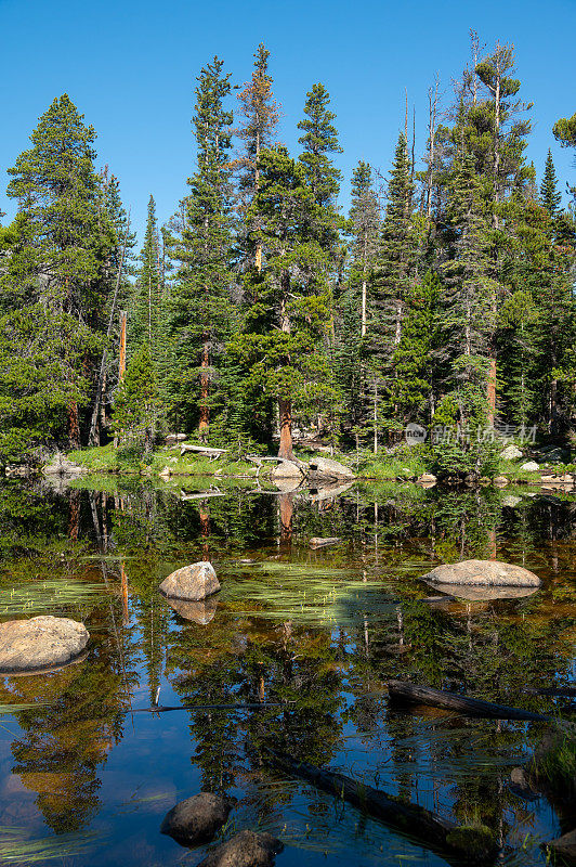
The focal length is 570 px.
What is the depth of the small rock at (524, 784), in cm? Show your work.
Endpoints: (513, 768), (532, 800)
Actual size ≈ 31.3 cm
Size in the image = √((532 − 513)² + (800 − 768)²) = 37 px
Distance = focal length × actual size / size in the image = 570 × 31.3 / 37 = 482.2 cm
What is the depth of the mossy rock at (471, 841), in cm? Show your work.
Endpoints: (445, 843), (496, 843)
Actual size ≈ 36.4 cm
Size in the image = 496 − 445 = 51 px
Distance = focal length × actual size / size in the image = 570 × 36.4 / 51 = 406.8 cm
